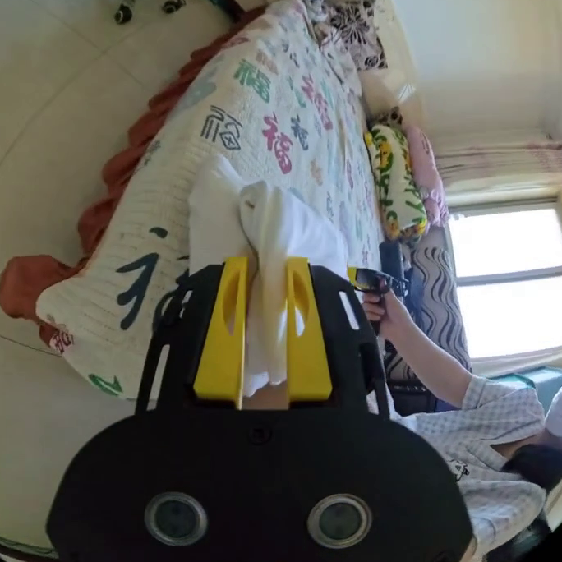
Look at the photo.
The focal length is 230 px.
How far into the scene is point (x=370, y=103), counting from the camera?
I'd estimate 181.4 cm.
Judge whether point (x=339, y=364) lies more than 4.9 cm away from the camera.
Yes
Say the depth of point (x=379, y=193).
175.4 cm from the camera.
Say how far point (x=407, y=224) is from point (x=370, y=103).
~135.8 cm
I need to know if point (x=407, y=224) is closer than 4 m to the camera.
Yes
